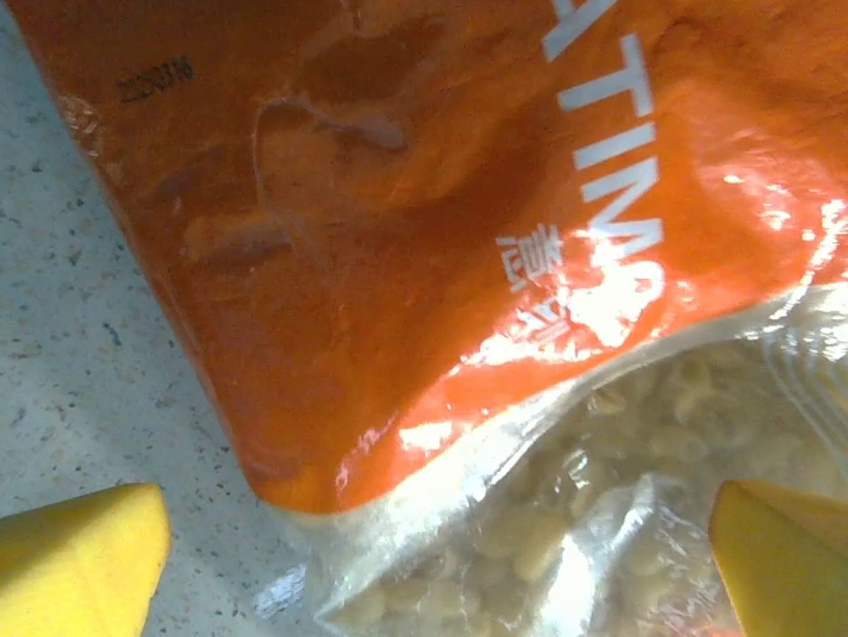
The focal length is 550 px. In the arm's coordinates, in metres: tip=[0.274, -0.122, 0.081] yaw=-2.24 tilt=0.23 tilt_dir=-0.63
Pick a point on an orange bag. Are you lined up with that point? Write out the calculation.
Orange bag: at (442, 203)
Where the gripper would land: (438, 450)
Gap right in the picture ≈ 0.001 m
Gap up in the picture ≈ 0.050 m
Picture right, in the arm's axes = (cos(yaw), sin(yaw)) = (cos(-2.24), sin(-2.24)) = (-0.620, -0.784)
Picture up, in the arm's axes = (-sin(yaw), cos(yaw)) = (0.784, -0.620)
Move = gap right × picture right + gap up × picture up = 0.001 × (-0.620, -0.784) + 0.050 × (0.784, -0.620) = (0.039, -0.032) m
New position = tip + move = (0.274, -0.122) + (0.039, -0.032) = (0.313, -0.154) m
Length of the move = √(0.039² + (-0.032)²) = 0.050 m
Lined up (within 0.02 m)? 0.050 ≥ 0.02, so no
